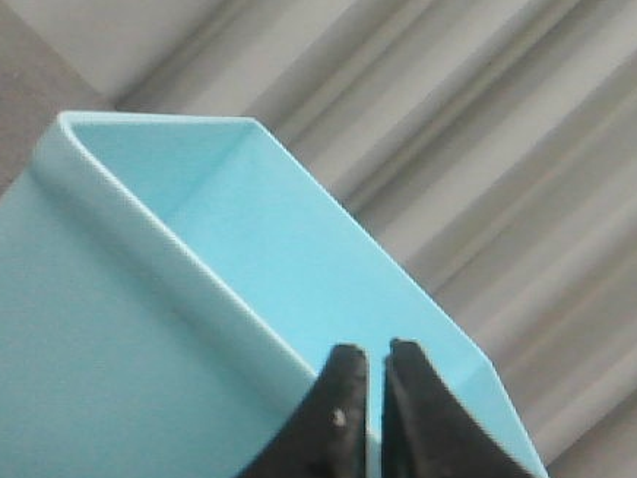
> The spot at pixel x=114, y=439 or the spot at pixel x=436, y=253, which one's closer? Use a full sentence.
Of the spot at pixel x=436, y=253 and the spot at pixel x=114, y=439, nearest the camera position is the spot at pixel x=114, y=439.
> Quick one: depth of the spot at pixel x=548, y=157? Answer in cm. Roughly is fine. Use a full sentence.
The distance between the lens and the spot at pixel x=548, y=157 is 68 cm.
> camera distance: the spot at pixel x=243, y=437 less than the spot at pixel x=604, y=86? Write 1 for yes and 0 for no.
1
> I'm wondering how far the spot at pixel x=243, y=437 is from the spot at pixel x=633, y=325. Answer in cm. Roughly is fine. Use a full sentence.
The distance separating the spot at pixel x=633, y=325 and the spot at pixel x=243, y=437 is roughly 59 cm.
